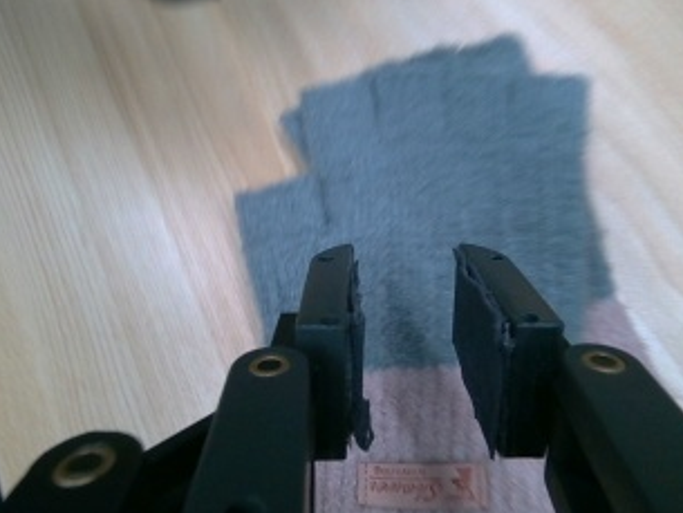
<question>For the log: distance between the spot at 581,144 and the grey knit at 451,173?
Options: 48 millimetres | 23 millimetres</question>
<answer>48 millimetres</answer>
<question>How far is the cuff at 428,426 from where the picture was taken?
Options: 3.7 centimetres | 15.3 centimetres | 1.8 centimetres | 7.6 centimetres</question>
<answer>15.3 centimetres</answer>
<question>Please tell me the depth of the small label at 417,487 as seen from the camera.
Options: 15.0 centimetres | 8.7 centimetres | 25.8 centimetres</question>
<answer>15.0 centimetres</answer>
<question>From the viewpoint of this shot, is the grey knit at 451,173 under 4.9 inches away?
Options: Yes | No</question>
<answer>No</answer>
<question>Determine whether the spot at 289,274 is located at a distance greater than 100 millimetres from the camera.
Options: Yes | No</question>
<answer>Yes</answer>
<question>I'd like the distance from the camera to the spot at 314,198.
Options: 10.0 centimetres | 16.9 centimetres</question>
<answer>16.9 centimetres</answer>
